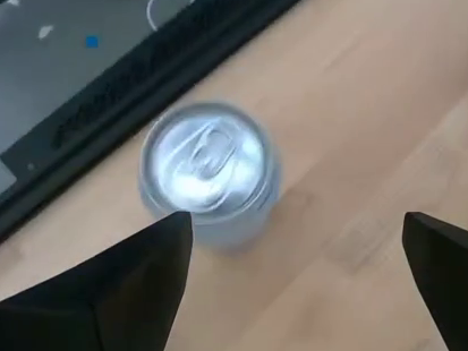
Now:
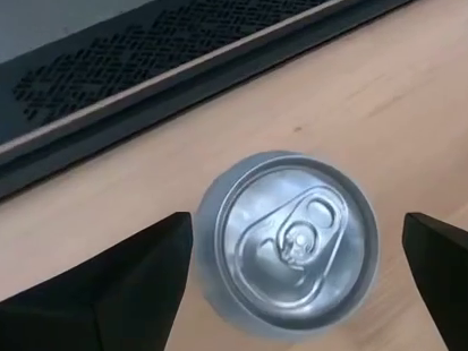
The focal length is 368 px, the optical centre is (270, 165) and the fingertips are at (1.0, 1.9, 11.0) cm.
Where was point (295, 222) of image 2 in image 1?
[200, 149]
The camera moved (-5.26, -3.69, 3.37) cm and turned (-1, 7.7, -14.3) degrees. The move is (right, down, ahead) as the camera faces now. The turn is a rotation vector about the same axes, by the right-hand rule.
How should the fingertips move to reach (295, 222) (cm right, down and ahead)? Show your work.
Match in image 1: (200, 149)
Lens distortion: small
With the camera's turn undone = (200, 149) rotated by (1, -7.7, 14.3) degrees = (155, 118)
Shift in x = 155 - 295 = -140 px
Pixels from centre = 155 - 270 = -115 px
Depth = (focal length · move right - pixels from centre · move ahead) / shift = (368 · (-5.26) - (-115) · 3.37) / (-140) = (-1935.68 - (-387.55)) / (-140) = -1548.13 / (-140) = 11.1 cm
Right of the camera = (x - centre x) · depth / focal length = (295 - 270) · 11.1 / 368 = 0.8 cm
Down from the camera = (y - centre y) · depth / focal length = (222 - 165) · 11.1 / 368 = 1.7 cm
Offset = (right, down, depth) - fingertips = (0.8, 1.7, 11.1) - (1.0, 1.9, 11.0) = (-0.2, -0.2, 0.1) cm
If I closed now, would that point be between the fingertips? yes
